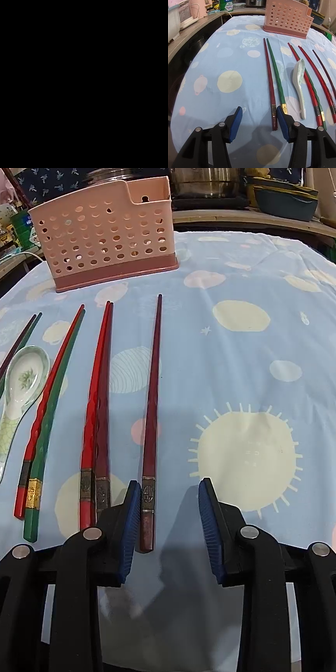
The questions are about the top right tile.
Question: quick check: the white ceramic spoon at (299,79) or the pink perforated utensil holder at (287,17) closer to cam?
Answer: the white ceramic spoon

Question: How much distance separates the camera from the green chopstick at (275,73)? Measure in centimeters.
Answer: 15.8 centimeters

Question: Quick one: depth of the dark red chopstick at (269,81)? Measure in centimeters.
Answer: 14.8 centimeters

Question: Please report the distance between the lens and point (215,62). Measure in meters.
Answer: 0.177 meters

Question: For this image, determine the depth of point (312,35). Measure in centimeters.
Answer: 29.9 centimeters

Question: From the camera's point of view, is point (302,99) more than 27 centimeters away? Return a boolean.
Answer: false

